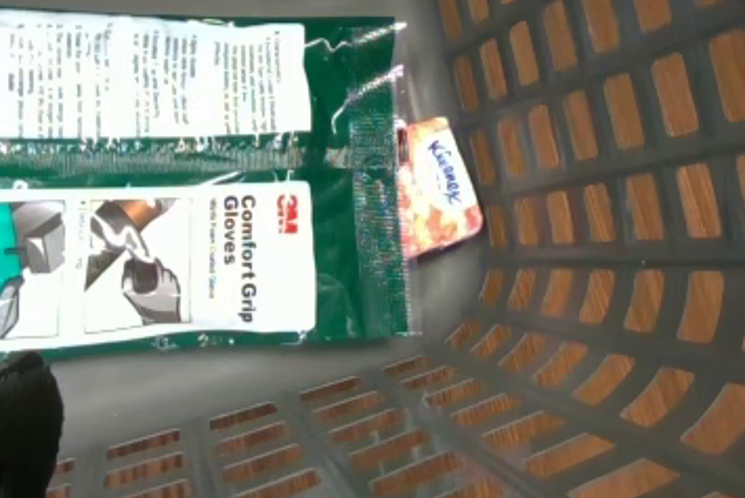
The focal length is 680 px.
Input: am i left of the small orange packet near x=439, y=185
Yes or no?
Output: Yes
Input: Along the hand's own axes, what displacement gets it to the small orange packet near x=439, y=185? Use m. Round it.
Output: It's 0.01 m to the right, 0.07 m down and 0.19 m forward in the gripper's frame.
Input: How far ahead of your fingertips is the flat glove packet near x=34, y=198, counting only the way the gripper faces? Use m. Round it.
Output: 0.15 m.
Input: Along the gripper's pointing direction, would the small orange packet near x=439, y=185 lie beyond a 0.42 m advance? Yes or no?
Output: No
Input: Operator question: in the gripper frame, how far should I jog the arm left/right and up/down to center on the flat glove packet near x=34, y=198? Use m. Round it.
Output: Aligning the claw with the flat glove packet near x=34, y=198 in the tool frame takes 0.14 m to the left and 0.06 m down.
